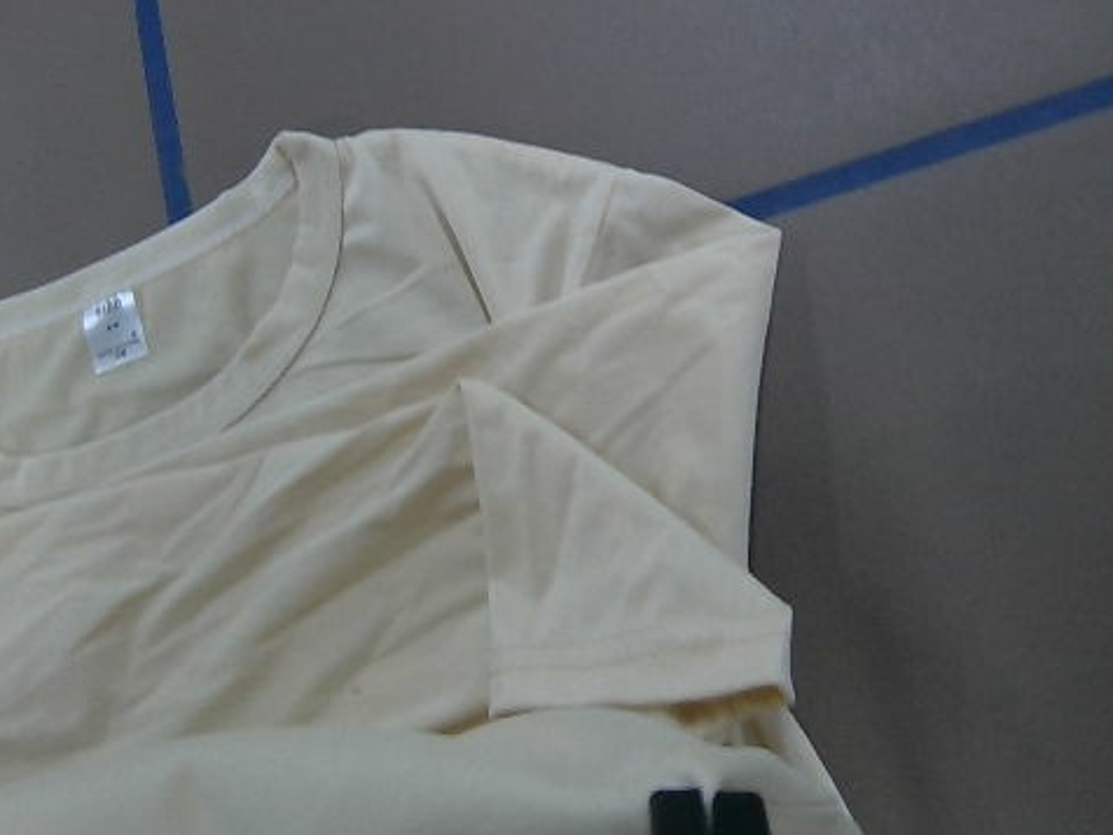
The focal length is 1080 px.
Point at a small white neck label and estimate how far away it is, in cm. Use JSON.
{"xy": [113, 326], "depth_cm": 38.9}
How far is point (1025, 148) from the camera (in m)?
0.347
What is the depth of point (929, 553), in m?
0.318
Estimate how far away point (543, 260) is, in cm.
36.5
